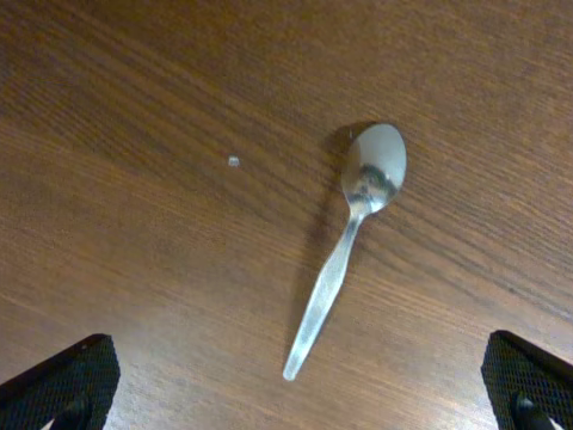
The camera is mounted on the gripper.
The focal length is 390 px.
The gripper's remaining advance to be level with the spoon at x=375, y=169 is 9.2 cm.
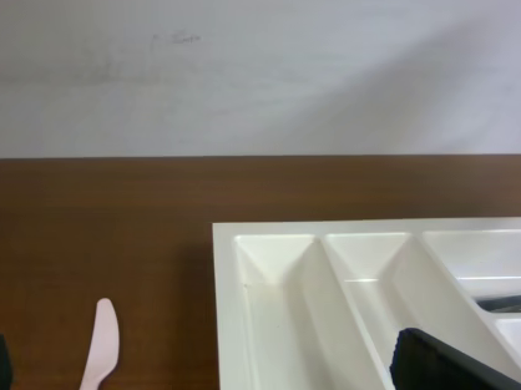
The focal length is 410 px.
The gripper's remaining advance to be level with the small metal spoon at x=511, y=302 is 20.3 cm.
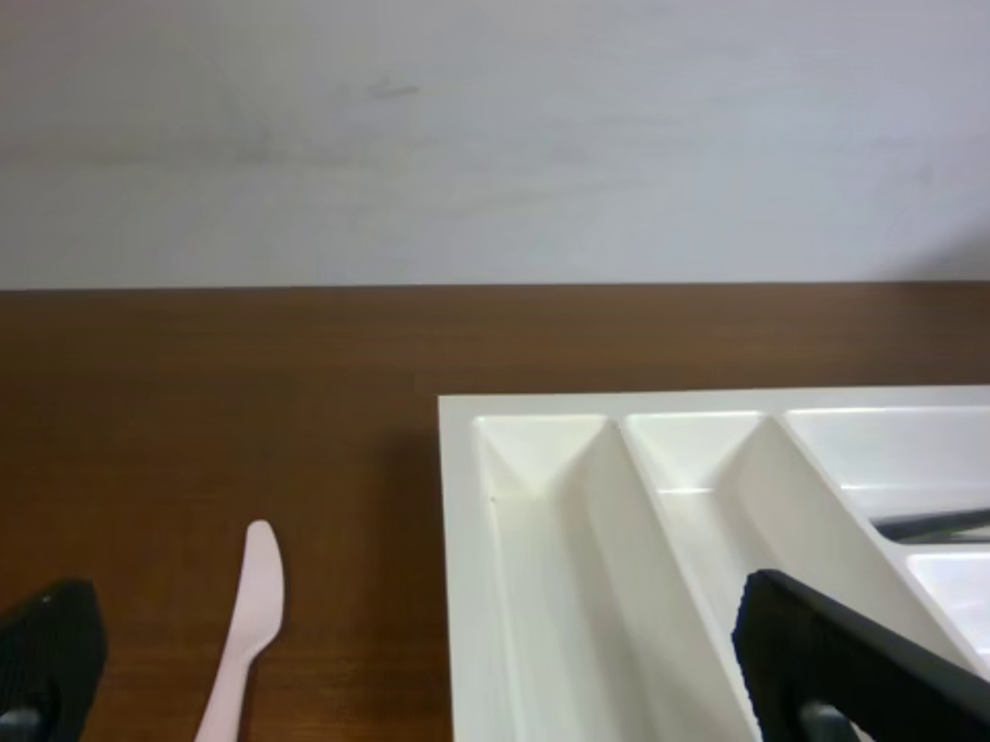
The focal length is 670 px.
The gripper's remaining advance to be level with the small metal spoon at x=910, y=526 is 20.4 cm.
